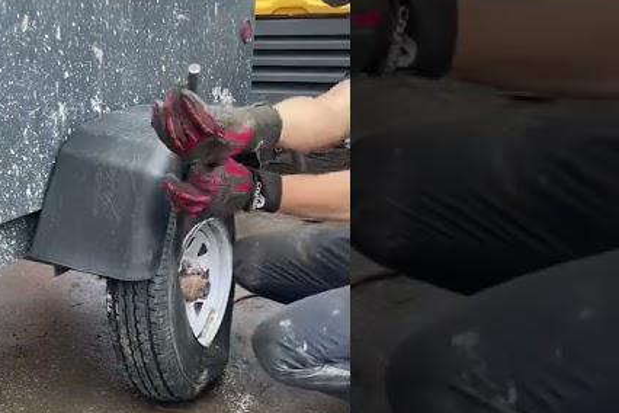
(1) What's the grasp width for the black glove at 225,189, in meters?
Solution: about 0.10m
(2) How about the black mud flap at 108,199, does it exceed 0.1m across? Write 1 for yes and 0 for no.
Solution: 1
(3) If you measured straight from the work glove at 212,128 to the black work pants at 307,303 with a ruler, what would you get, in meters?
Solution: about 0.43m
